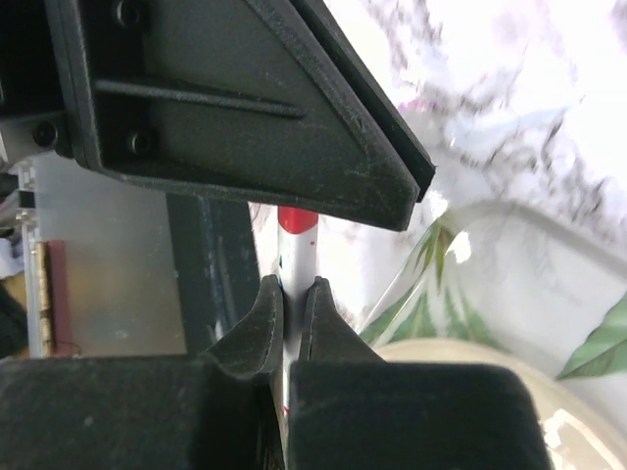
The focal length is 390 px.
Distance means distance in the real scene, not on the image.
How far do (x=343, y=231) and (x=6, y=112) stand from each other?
9.08 inches

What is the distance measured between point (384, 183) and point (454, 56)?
201 millimetres

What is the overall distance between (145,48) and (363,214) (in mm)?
68

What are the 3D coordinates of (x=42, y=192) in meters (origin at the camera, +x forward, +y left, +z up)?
(0.646, 0.465, 0.076)

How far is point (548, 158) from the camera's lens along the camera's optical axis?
8.44 inches

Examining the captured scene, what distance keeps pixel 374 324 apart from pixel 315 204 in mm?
188

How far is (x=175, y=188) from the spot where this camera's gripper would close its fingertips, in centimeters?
6.7

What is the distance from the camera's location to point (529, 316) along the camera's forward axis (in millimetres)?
215

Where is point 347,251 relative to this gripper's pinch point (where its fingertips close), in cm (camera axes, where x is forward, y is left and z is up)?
(14.3, -3.0, 0.9)

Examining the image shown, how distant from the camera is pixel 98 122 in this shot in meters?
0.091

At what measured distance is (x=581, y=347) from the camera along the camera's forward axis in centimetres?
20.0

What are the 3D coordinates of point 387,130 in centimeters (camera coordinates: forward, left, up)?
(9.4, -1.7, 2.6)

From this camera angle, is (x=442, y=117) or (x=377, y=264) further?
(x=377, y=264)

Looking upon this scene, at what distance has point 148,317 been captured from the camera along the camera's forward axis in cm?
45.0

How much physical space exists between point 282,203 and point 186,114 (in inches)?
1.32

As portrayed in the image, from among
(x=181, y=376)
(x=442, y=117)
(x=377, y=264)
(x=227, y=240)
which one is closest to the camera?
(x=181, y=376)

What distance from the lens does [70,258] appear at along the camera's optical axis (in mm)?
578

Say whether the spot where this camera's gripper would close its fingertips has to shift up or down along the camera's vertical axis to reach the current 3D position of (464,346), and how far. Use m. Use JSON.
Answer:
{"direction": "down", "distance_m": 0.044}

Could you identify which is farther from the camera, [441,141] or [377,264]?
[377,264]

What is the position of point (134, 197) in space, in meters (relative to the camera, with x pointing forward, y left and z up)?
(0.470, 0.223, 0.049)

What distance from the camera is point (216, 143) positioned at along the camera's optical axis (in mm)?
98

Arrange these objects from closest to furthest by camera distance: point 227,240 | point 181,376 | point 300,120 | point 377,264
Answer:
point 181,376 < point 300,120 < point 377,264 < point 227,240

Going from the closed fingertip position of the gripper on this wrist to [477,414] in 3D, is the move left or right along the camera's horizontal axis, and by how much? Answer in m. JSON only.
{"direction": "right", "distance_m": 0.019}

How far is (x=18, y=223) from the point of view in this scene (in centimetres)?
71.0

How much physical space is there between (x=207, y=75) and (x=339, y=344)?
0.229ft

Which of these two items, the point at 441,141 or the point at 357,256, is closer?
the point at 441,141

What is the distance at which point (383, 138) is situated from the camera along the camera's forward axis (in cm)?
8.8
